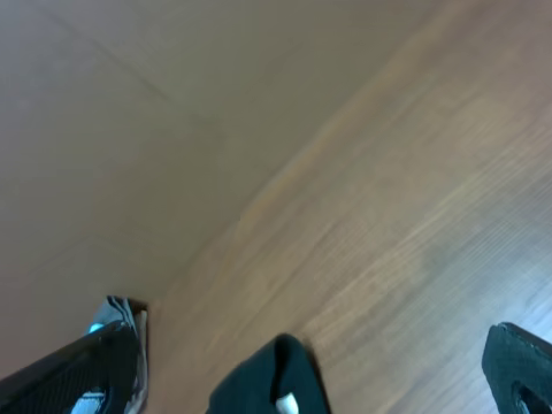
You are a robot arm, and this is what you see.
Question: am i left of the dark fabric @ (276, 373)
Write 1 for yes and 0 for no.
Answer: 0

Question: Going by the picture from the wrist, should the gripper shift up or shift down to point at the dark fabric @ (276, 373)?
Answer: down

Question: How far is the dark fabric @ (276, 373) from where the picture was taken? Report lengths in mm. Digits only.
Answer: 491

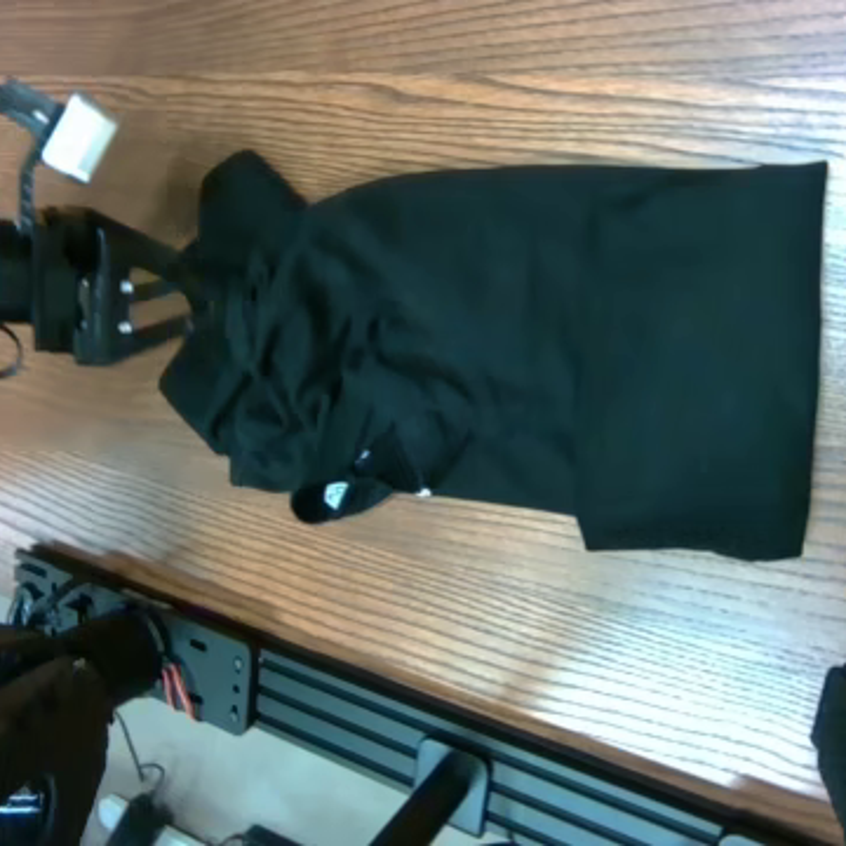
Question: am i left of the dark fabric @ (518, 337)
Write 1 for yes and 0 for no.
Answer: 1

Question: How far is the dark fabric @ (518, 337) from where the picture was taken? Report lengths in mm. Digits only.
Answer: 404

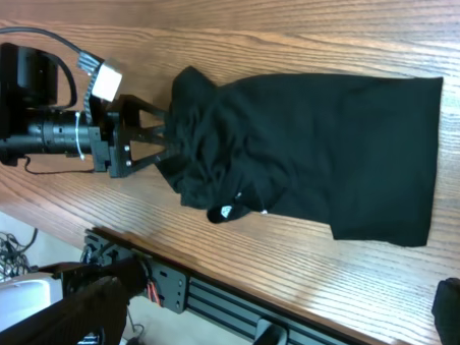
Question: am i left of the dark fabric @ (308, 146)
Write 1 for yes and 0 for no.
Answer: 1

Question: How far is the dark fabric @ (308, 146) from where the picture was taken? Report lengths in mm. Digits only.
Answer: 406

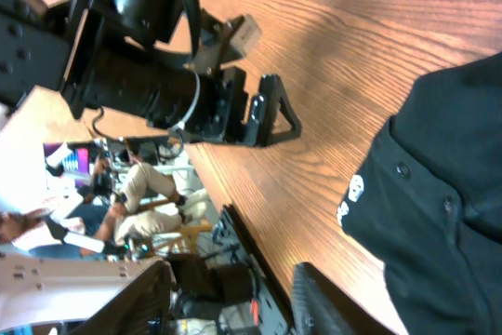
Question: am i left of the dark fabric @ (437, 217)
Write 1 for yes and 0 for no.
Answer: 1

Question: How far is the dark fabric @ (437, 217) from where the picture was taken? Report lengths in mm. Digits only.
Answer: 212

